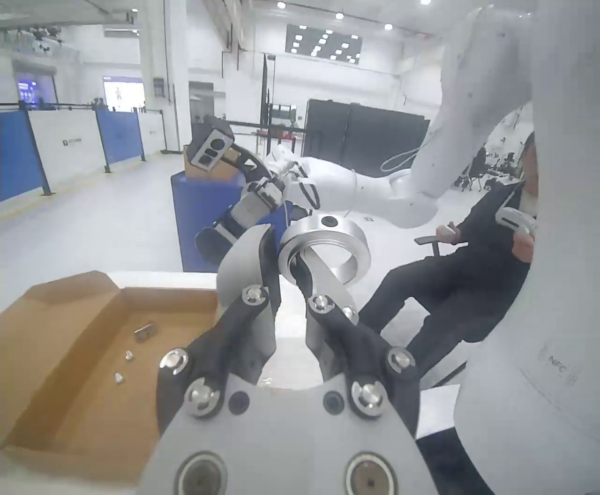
Question: Taking depth into account, what's the distance between the surface at x=499, y=62 and the surface at x=507, y=466?
[a] 1.5ft
[b] 0.4ft
[c] 3.0ft
[d] 0.8ft
Answer: [a] 1.5ft

Question: What's the camera's distance to the surface at x=389, y=30?
[a] 10.4ft
[b] 31.5ft
[c] 6.0ft
[d] 18.1ft
Answer: [d] 18.1ft

Question: How much more distant than the surface at x=225, y=386 is the surface at x=507, y=466?
[a] 0.5ft
[b] 0.3ft
Answer: [a] 0.5ft

Question: Estimate depth: the surface at x=282, y=23.
[a] 42.5ft
[b] 18.0ft
[c] 11.7ft
[d] 27.6ft
Answer: [b] 18.0ft

Question: Report the point-to-point distance between the surface at x=389, y=30 and the surface at x=410, y=20.
[a] 0.7ft
[b] 3.4ft
[c] 1.2ft
[d] 2.0ft
Answer: [d] 2.0ft

Question: Camera distance of the surface at x=499, y=62?
[a] 0.8ft
[b] 0.4ft
Answer: [a] 0.8ft

